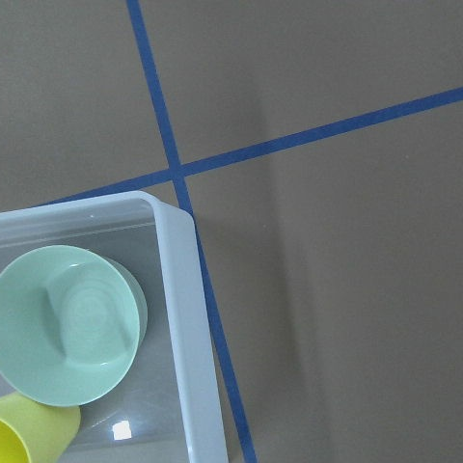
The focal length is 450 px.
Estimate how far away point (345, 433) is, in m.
0.36
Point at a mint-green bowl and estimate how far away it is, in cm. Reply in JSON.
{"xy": [62, 324], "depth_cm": 37.5}
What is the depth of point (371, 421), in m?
0.36
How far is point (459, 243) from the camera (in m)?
0.35
